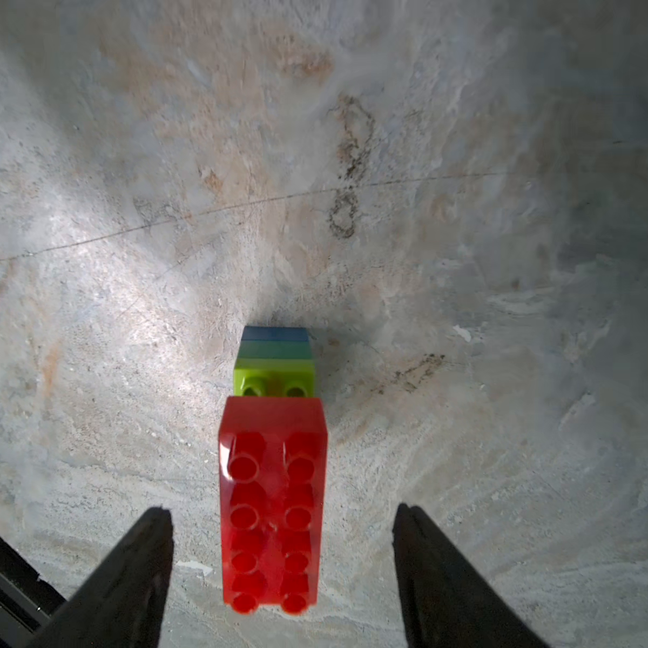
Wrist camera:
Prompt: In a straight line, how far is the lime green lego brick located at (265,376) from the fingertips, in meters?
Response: 0.061

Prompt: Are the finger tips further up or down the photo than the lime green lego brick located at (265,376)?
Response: down

